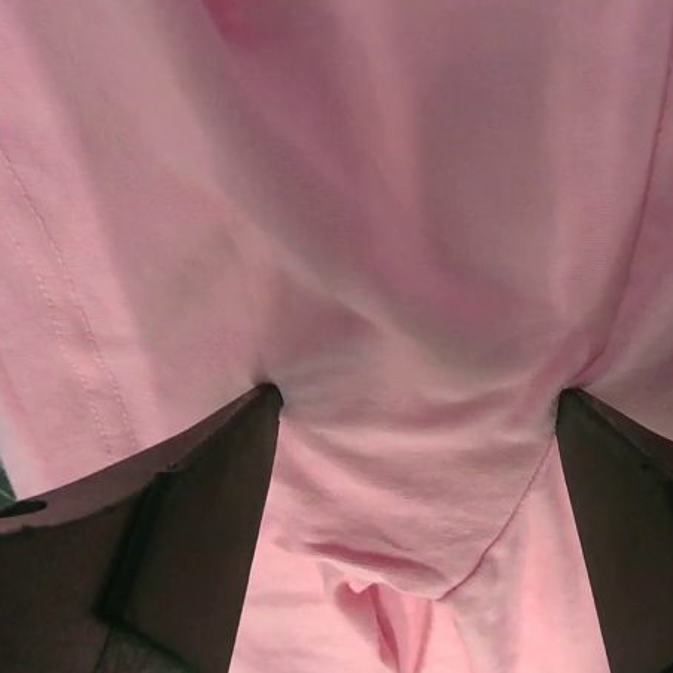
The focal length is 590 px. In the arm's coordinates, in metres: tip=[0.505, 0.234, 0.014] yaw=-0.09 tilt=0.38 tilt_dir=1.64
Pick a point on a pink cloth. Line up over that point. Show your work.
Pink cloth: at (426, 194)
Where the gripper would land: (414, 399)
Offset right in the image ≈ 0.003 m
Offset up in the image ≈ 0.052 m
Image right, in the arm's axes = (cos(yaw), sin(yaw)) = (cos(-0.09), sin(-0.09)) = (0.996, -0.090)
Image up, in the arm's axes = (-sin(yaw), cos(yaw)) = (0.090, 0.996)
Move = offset right × image right + offset up × image up = 0.003 × (0.996, -0.090) + 0.052 × (0.090, 0.996) = (0.008, 0.052) m
Goal = tip + move = (0.505, 0.234) + (0.008, 0.052) = (0.513, 0.286) m
Length of the move = √(0.008² + 0.052²) = 0.053 m
Lined up already (within 0.02 m)? 0.053 ≥ 0.02, so no
